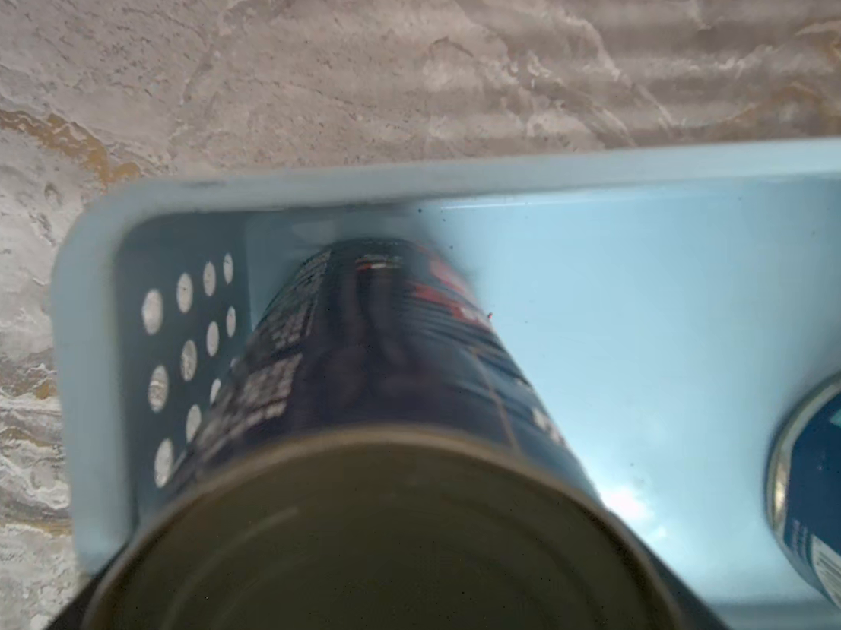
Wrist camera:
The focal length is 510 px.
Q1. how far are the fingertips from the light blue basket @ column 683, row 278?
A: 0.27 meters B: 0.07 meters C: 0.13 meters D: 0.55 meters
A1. C

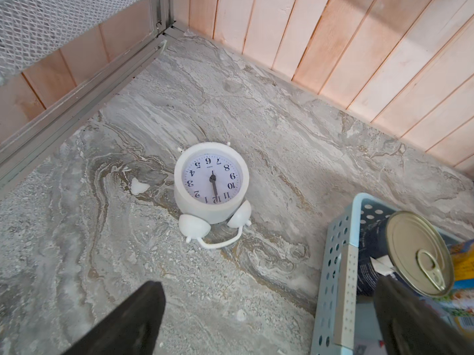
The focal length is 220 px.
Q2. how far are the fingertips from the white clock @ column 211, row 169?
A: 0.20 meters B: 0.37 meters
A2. A

